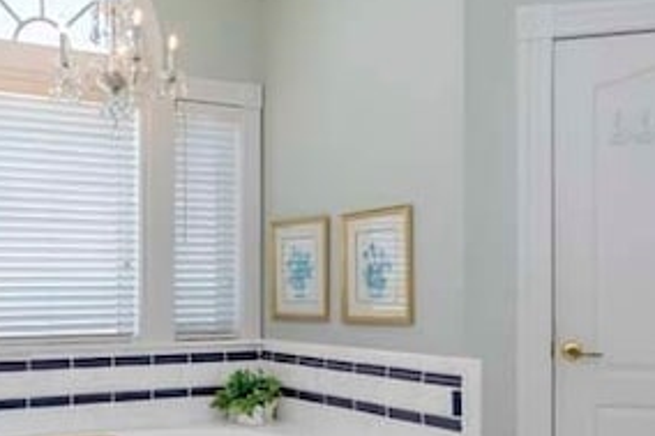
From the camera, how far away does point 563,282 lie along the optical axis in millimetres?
3370

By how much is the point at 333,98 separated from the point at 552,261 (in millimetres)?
1257

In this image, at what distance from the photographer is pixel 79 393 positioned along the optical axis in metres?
3.69

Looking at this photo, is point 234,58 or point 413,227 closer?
point 413,227

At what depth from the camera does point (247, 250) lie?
4.36 m

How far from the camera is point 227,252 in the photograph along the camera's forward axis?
4336 mm

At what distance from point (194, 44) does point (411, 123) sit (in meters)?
1.24

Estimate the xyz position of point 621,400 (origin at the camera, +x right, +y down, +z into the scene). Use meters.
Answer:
(1.03, 0.66, 3.32)

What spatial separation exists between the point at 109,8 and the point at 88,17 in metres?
0.97

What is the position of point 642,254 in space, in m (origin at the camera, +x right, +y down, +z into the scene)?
(1.10, 0.14, 3.35)

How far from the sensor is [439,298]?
11.5ft

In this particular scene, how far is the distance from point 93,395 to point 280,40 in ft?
6.42

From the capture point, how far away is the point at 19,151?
371cm

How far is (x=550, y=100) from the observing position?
3.42 meters

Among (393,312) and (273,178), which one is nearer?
(393,312)

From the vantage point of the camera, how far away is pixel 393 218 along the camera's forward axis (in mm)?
3695

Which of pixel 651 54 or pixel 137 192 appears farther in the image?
pixel 137 192

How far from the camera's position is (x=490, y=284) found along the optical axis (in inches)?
134

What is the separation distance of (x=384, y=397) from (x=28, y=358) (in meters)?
1.52

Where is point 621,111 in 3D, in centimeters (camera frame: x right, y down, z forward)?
(102, -37, 340)

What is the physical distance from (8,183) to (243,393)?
4.75ft
